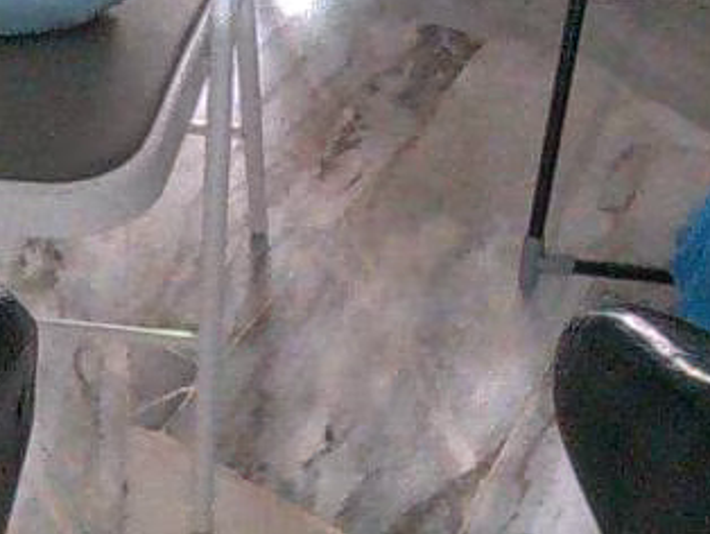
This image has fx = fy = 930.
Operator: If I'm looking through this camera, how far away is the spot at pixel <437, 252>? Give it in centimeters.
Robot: 112.8 cm
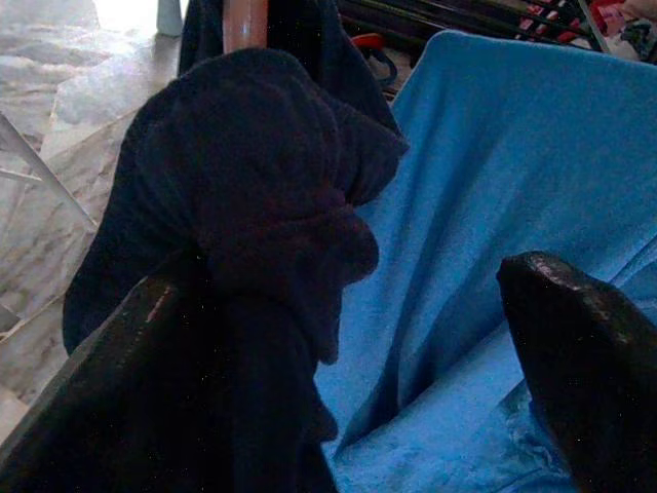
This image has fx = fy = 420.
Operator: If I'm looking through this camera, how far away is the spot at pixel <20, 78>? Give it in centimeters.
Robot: 112.5 cm
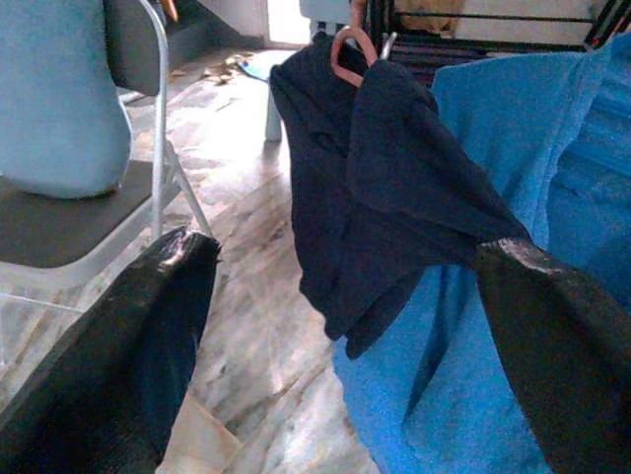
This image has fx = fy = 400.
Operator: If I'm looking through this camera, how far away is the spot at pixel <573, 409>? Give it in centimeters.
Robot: 6.7 cm
